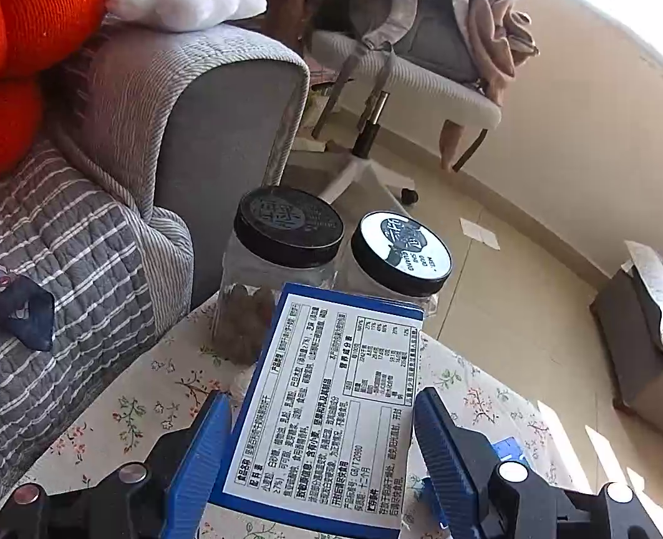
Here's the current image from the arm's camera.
Between pixel x=181, y=522 and the round floral table @ x=131, y=408, the one lying at greater depth is the round floral table @ x=131, y=408.
The depth of the office chair @ x=445, y=88 is 0.744 m.
The camera is separated from the grey striped sofa @ x=91, y=273 by 0.255 m.
Measured from the camera, pixel x=519, y=115 is 1.369 m away.
Along the camera's viewing axis, pixel x=91, y=299 is 0.254 m out.
The segment joining the grey striped sofa @ x=91, y=273 and the office chair @ x=445, y=88 has a length of 0.761 m.
The round floral table @ x=131, y=408 and the flat blue-edged box @ x=331, y=408 sit about 0.259 m from each other.
